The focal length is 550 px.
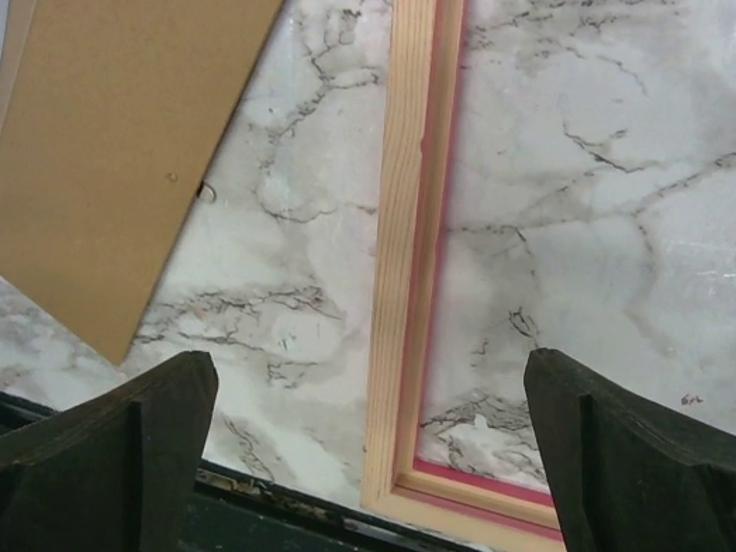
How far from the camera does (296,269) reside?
245mm

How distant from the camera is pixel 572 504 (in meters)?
0.112

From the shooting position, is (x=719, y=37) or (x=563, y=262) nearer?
(x=719, y=37)

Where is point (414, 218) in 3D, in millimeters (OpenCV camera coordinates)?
(17, -21, 205)

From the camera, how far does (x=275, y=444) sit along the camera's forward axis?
0.283m

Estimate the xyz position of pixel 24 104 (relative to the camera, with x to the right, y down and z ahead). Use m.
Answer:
(-0.158, -0.079, 0.261)

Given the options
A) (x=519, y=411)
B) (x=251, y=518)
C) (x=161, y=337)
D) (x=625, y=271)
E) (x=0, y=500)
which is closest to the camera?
(x=0, y=500)

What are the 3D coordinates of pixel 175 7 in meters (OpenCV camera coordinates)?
(-0.075, -0.105, 0.220)

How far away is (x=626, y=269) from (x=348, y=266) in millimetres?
109

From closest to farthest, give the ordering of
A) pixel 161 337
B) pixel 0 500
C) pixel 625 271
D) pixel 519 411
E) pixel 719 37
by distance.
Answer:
pixel 0 500 < pixel 719 37 < pixel 625 271 < pixel 519 411 < pixel 161 337

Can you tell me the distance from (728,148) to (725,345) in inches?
2.77

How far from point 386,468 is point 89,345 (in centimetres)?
17.5

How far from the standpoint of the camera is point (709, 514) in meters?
0.063

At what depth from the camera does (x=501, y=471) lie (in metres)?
0.242

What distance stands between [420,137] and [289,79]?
60 millimetres

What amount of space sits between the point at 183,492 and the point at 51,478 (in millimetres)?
51

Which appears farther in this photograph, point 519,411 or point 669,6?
point 519,411

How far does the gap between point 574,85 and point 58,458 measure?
0.585 ft

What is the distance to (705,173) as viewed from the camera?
0.178 metres

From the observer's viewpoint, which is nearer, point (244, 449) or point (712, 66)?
point (712, 66)

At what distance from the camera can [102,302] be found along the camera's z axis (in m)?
0.286

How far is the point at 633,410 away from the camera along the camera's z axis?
3.72 inches

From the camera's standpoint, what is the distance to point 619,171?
18.7 centimetres
